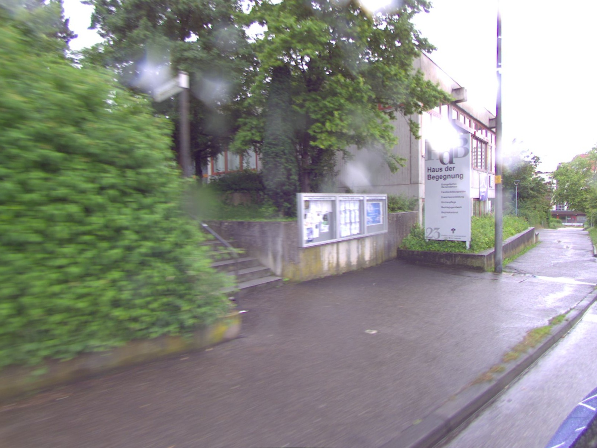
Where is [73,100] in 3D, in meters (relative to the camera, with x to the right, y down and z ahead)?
(-2.11, -1.11, 3.43)

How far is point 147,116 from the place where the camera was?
3.94 m

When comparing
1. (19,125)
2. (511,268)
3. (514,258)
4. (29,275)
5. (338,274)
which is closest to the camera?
(29,275)

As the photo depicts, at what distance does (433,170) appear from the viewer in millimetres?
11308

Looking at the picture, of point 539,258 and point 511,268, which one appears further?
point 539,258

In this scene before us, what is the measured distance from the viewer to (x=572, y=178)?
213 feet

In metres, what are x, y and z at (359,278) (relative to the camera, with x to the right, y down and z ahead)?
(1.32, 1.13, 8.07)

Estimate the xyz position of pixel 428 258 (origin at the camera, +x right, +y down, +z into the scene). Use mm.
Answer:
(3851, 996, 11013)

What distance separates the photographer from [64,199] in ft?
10.3

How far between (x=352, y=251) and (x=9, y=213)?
24.2 ft

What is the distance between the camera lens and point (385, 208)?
35.1ft

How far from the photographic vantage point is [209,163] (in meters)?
16.2

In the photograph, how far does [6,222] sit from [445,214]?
1070 cm

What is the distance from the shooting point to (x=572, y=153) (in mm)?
67492

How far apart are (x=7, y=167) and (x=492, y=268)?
10.8 m

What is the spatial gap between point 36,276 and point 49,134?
45.4 inches

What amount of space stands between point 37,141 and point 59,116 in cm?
30

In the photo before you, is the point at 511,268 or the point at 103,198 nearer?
the point at 103,198

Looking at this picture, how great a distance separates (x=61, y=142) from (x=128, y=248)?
1045mm

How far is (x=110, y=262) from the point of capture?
323 centimetres

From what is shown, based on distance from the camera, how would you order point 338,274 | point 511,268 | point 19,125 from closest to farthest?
point 19,125 → point 338,274 → point 511,268

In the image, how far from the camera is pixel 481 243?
10.9 m
